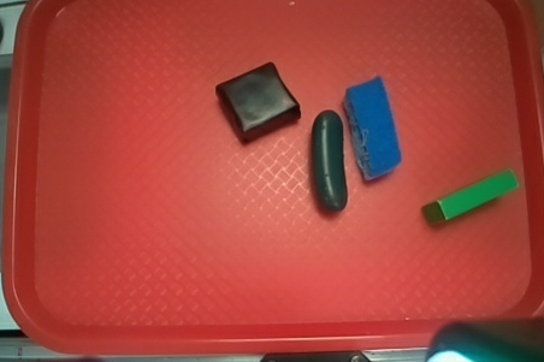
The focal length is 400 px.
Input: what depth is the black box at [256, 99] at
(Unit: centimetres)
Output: 28.9 centimetres.
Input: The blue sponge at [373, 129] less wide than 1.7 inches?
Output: Yes.
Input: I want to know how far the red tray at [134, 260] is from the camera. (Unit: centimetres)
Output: 29.2 centimetres.
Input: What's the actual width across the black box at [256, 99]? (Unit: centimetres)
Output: 4.8 centimetres.
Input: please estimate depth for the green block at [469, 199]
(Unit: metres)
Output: 0.277 metres.
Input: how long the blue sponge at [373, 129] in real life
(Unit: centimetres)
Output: 7.1 centimetres.
